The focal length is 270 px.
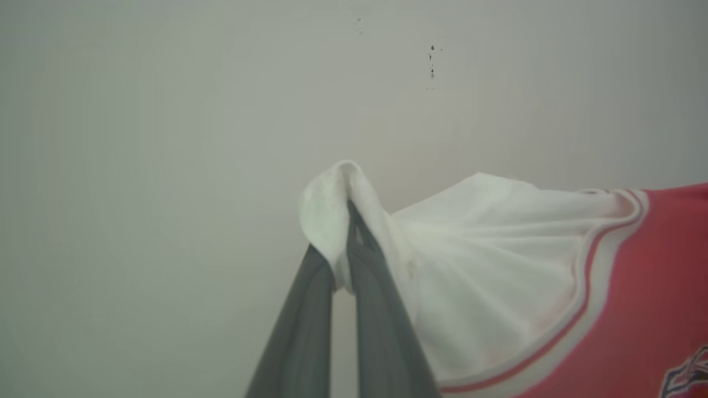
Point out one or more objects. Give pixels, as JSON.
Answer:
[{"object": "white sleeve", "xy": [486, 260]}]

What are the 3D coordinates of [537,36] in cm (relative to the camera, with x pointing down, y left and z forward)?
(-24.8, -30.1, 43.3)

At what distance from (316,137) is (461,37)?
0.923 feet

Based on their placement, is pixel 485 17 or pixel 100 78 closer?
pixel 100 78

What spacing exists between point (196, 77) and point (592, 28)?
625 millimetres

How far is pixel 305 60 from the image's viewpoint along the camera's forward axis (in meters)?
0.387

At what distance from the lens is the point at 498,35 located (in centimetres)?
43.2

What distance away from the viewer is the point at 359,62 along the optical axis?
0.405 meters

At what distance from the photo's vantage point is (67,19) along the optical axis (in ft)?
1.034

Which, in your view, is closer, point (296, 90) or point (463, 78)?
point (296, 90)

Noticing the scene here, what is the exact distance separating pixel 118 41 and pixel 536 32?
609mm

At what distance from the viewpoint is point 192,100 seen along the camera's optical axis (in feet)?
1.191

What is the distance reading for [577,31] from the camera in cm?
43.3

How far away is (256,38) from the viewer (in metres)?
0.369

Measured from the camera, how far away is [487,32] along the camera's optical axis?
0.430 m

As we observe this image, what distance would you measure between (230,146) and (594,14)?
24.37 inches

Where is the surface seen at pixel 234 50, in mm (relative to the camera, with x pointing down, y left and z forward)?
(-187, 160, 366)
